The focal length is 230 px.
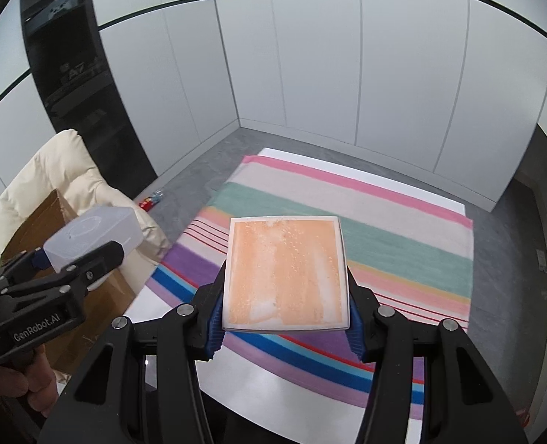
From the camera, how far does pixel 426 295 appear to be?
11.94 inches

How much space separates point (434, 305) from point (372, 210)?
0.225m

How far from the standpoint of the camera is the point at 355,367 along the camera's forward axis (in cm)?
26.1

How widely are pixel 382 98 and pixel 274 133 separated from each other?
0.800m

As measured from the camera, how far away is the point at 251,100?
138.6 centimetres

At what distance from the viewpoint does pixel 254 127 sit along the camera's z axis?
1.570m

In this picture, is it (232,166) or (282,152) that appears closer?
(282,152)

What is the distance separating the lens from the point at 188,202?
1191 mm

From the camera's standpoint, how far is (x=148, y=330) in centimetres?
7.0

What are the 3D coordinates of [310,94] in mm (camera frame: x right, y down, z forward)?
(201, -699, 1112)

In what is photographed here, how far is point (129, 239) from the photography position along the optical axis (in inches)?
6.02

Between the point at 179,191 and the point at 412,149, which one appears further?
the point at 179,191

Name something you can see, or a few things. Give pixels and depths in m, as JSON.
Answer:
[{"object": "orange-faced box", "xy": [285, 270], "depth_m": 0.091}, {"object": "striped rug", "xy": [393, 240], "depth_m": 0.379}]

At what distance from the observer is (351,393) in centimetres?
23.7

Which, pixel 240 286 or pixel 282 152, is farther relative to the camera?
pixel 282 152

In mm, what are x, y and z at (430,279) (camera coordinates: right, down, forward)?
(268, 105, 318)

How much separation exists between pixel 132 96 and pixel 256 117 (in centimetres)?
86.7

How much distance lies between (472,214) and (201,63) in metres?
1.786
